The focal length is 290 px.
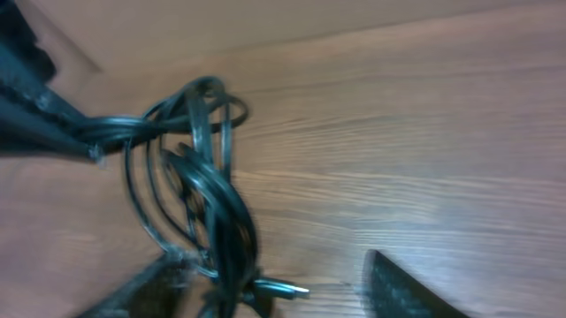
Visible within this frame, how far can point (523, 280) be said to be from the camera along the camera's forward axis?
1.059 ft

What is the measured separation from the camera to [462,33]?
0.545 m

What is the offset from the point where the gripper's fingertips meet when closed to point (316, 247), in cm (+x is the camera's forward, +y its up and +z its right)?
(32.7, -9.8, 5.2)

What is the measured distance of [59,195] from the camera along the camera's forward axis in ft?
2.306

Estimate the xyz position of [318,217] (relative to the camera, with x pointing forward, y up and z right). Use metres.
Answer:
(0.444, -0.093, 0.059)

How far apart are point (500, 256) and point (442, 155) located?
154mm

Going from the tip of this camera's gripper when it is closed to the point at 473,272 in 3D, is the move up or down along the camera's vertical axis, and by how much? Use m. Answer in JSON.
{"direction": "down", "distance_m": 0.103}

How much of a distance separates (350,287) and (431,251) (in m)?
0.114

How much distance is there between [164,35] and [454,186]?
80.0cm

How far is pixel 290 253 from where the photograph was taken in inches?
16.95

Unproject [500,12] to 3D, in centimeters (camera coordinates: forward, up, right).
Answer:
(54.0, 27.6, 41.8)

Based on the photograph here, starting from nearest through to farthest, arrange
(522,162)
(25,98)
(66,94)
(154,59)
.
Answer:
(25,98) → (522,162) → (154,59) → (66,94)

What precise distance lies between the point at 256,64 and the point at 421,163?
455 mm

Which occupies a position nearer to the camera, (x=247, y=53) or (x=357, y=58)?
(x=357, y=58)

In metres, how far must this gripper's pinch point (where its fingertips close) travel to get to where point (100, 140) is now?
0.103

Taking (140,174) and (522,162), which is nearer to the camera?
(522,162)

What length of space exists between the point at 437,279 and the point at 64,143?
39.8cm

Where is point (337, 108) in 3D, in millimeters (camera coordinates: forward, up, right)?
(549, 95, 108)

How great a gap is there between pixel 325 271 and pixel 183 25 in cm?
70.4

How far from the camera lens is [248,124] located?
604mm

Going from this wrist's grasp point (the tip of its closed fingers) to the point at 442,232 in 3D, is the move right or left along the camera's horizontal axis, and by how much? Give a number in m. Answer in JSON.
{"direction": "right", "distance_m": 0.213}

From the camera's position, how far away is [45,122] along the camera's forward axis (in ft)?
0.415

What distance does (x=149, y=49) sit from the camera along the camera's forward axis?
2.853 ft

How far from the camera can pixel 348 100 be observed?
0.552 metres

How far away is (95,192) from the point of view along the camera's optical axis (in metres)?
0.664

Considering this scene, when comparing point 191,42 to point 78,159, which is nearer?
point 78,159

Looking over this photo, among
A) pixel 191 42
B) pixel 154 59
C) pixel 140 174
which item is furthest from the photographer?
pixel 154 59
